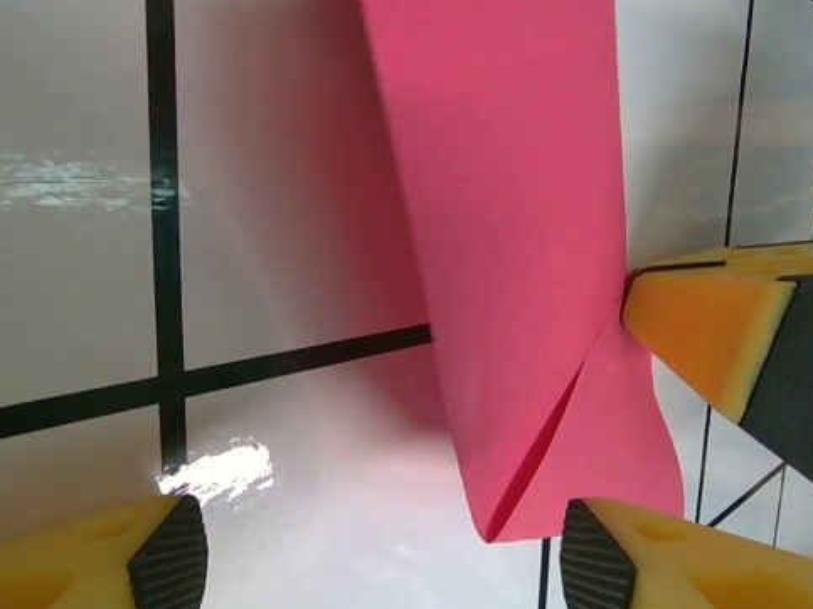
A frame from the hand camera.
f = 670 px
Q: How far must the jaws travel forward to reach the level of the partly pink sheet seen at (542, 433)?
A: 38 mm.
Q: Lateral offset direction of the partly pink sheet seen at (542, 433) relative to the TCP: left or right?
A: Right.
